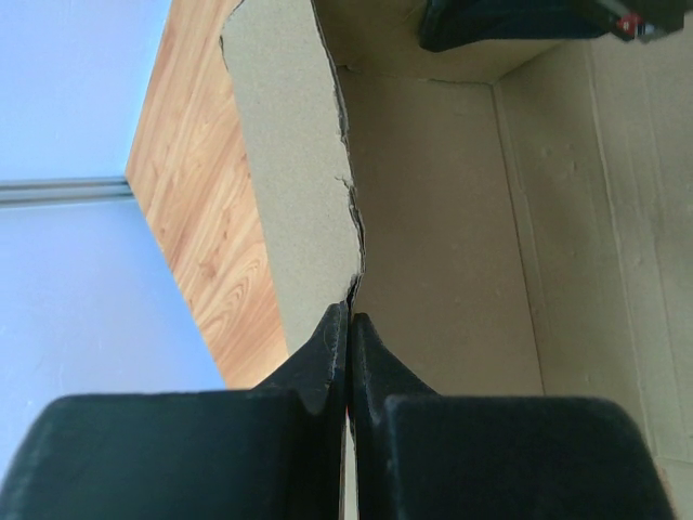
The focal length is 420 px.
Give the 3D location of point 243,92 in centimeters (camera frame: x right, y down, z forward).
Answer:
(-4.3, -6.7, 16.4)

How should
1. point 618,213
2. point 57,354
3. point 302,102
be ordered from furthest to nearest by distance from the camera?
point 57,354
point 618,213
point 302,102

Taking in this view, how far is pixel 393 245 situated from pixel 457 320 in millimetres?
59

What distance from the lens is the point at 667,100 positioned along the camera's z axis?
0.209 meters

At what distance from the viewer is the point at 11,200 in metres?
0.639

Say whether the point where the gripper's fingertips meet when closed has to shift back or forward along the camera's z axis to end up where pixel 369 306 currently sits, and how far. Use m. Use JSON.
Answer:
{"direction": "forward", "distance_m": 0.051}

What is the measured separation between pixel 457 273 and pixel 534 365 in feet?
0.306

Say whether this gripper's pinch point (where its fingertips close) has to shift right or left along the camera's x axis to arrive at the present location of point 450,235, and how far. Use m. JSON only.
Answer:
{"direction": "right", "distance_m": 0.055}

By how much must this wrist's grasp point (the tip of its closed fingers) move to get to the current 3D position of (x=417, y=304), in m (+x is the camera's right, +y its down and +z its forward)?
(0.034, 0.003, 0.070)

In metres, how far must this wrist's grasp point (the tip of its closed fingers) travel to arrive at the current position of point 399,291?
0.068

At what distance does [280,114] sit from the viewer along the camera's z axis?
15.1 centimetres

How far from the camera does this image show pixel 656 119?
21.3 cm

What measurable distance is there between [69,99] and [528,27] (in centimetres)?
64.3

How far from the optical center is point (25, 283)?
0.591m

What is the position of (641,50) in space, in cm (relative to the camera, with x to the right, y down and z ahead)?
(14.6, -10.8, 21.2)

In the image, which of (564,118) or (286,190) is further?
(564,118)

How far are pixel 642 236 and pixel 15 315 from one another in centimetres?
70.3

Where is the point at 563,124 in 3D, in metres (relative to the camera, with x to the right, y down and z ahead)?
(0.121, -0.080, 0.241)

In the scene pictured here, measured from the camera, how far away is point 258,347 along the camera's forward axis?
53.2 centimetres

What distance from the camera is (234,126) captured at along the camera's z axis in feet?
1.578

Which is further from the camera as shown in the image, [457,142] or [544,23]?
[457,142]

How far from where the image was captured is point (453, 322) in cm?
23.2

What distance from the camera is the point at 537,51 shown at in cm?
23.4

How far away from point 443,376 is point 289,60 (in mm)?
166

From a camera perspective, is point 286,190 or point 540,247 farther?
point 540,247

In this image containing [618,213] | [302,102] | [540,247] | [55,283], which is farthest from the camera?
[55,283]

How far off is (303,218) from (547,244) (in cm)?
17.6
